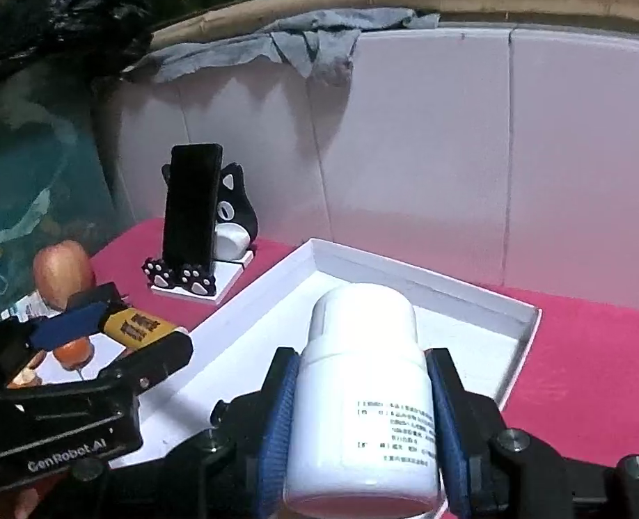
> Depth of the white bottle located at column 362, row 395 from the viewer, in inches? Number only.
3.6
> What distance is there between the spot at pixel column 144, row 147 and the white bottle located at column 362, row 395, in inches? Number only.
23.2
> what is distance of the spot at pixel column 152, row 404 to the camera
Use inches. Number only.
13.4
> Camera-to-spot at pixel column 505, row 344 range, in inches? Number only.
13.5
